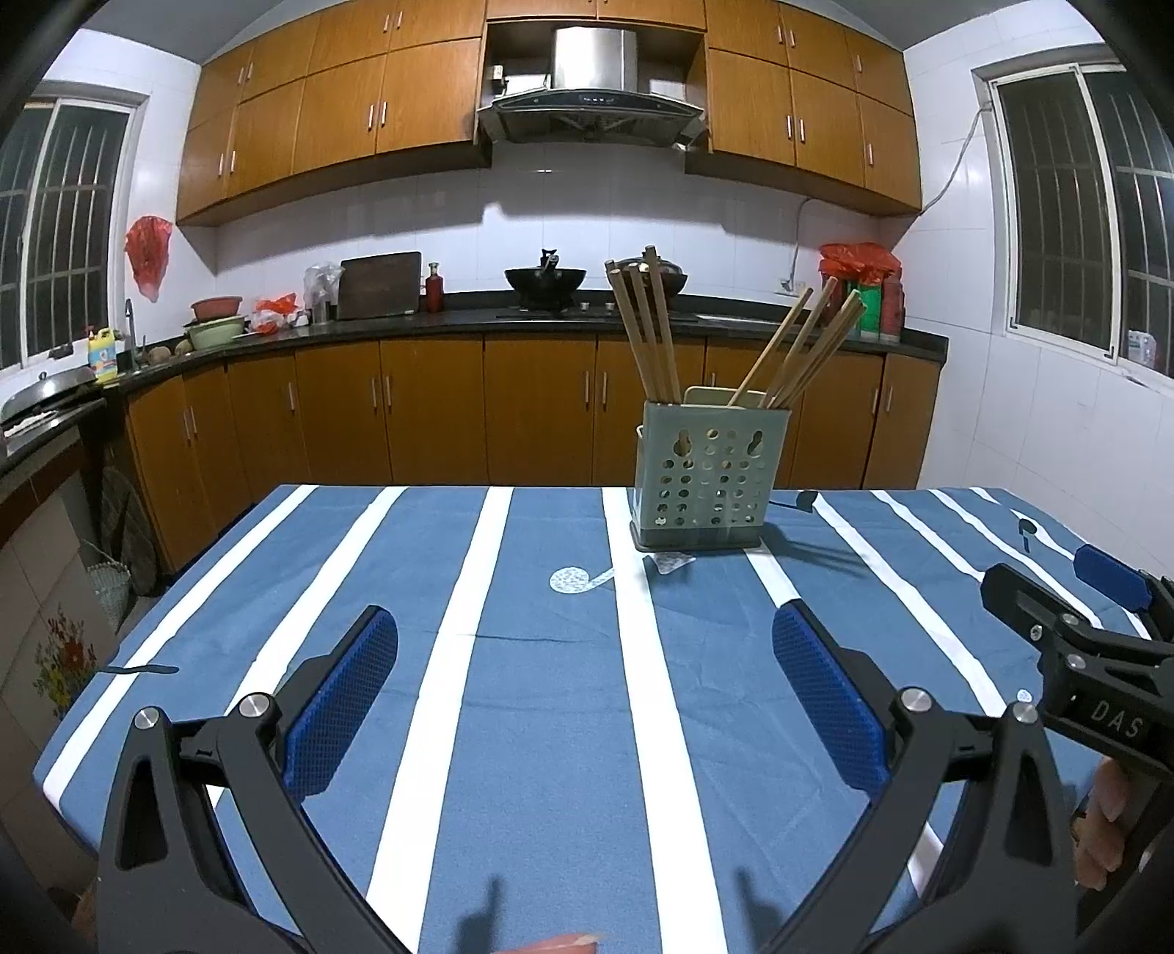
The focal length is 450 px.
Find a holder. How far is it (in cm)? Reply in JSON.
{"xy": [706, 459], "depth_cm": 39.0}
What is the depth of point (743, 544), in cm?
43.5
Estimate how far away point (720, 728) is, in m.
0.235
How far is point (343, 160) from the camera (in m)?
1.314
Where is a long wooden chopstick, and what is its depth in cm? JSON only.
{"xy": [617, 282], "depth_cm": 29.1}
